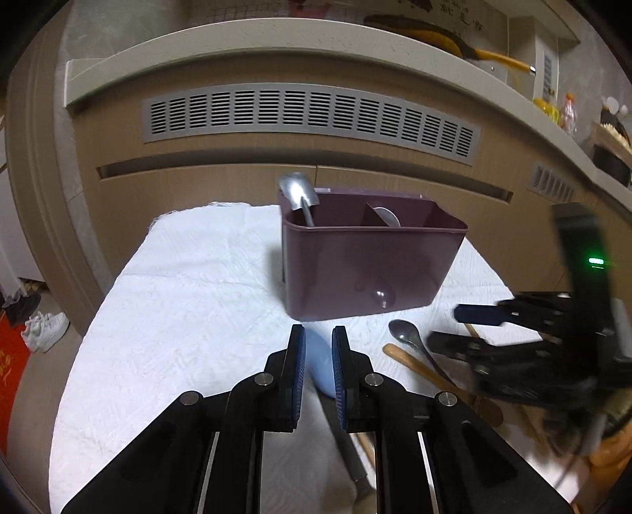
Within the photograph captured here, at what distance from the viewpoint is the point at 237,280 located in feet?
0.91

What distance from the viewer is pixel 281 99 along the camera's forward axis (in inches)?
11.58

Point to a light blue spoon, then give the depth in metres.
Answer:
(319, 368), 0.191 metres

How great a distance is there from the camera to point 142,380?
0.16 metres

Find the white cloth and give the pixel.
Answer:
(185, 301)

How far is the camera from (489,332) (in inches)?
9.52

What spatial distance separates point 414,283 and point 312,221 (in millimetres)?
122

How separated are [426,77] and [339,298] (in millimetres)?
359

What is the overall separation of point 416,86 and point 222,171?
34.8cm

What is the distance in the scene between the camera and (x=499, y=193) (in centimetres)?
40.6

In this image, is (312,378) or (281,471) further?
(312,378)

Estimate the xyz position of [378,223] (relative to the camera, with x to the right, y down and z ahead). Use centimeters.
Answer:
(6.4, -4.5, 24.3)

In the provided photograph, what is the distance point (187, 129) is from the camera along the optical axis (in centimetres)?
30.2

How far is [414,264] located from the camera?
0.22m

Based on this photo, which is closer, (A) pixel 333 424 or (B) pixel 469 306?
(A) pixel 333 424

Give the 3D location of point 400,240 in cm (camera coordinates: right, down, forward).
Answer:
(7.1, -2.3, 19.8)

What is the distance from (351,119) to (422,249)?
240mm

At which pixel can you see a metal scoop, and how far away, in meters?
[298,195], 0.229 meters

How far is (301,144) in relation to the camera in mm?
342

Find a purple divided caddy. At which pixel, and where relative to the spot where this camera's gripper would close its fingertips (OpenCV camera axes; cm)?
(367, 264), offset (4.4, -3.7, 7.8)

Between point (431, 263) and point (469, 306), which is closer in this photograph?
point (469, 306)

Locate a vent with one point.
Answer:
(309, 112)
